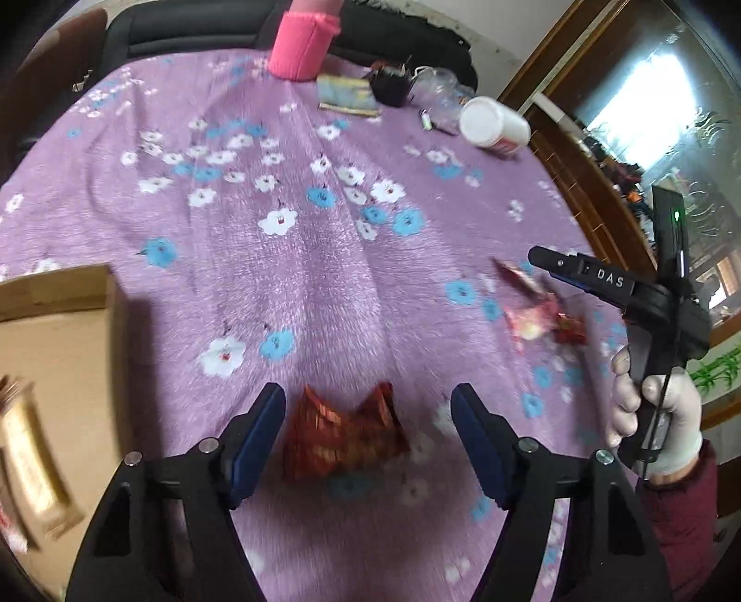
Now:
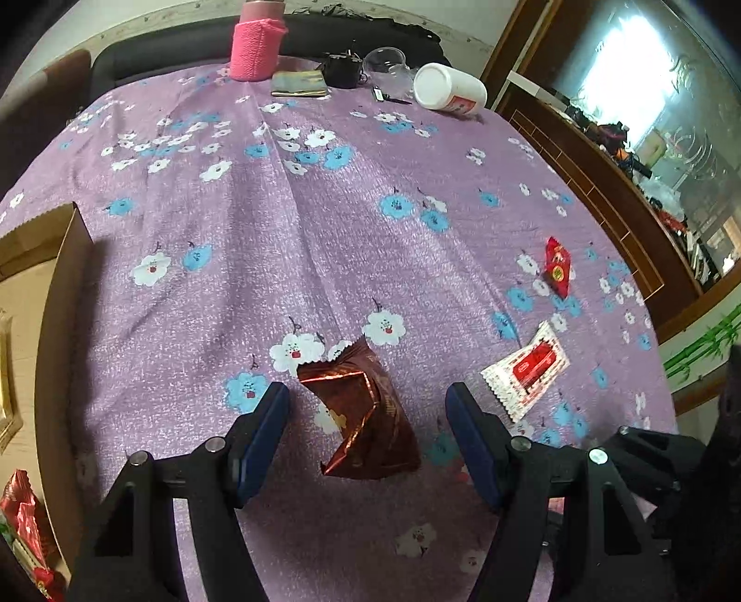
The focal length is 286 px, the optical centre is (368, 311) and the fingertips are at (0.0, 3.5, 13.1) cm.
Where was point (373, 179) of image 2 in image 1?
[442, 258]
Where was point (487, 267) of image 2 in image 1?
[524, 351]
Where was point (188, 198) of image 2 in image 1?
[249, 257]
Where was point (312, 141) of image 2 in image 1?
[379, 193]
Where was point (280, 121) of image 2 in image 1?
[340, 155]
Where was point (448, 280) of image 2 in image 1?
[496, 369]
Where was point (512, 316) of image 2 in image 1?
[536, 394]
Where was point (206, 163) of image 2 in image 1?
[263, 206]
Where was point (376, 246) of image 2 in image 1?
[444, 335]
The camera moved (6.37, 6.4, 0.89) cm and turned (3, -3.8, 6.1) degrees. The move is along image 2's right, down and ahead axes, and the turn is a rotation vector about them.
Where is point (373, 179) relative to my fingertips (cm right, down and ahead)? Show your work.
Match in image 1: (442, 258)
Lens distortion: too large to triangulate
Depth ≈ 21.1 cm
Right of the camera ≈ 0.4 cm
Down from the camera ≈ -10.5 cm
Offset = (right, down, depth) - fingertips = (0.4, -10.5, 21.1) - (0.0, 3.5, 13.1) = (0.4, -14.0, 8.0) cm
Between the fingers? no
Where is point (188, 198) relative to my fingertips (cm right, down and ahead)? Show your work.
Match in image 1: (249, 257)
Lens distortion: too large to triangulate
Depth ≈ 16.3 cm
Right of the camera ≈ -13.0 cm
Down from the camera ≈ -8.1 cm
Offset = (right, down, depth) - fingertips = (-13.0, -8.1, 16.3) - (0.0, 3.5, 13.1) = (-13.0, -11.6, 3.2) cm
Between the fingers? no
